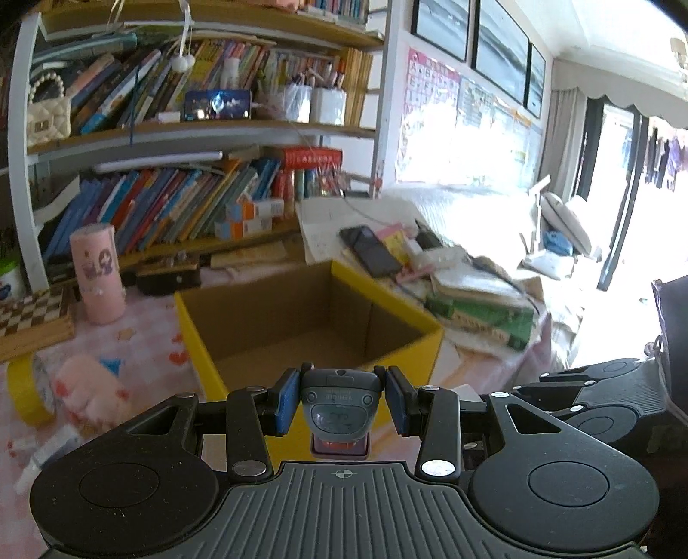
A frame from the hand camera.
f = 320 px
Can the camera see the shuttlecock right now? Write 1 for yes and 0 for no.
0
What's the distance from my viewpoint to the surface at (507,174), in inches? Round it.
91 inches.
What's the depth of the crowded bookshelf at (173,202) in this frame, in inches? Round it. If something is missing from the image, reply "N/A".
26 inches.
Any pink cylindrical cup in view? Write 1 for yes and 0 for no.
1
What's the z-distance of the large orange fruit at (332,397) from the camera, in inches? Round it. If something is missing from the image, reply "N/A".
N/A
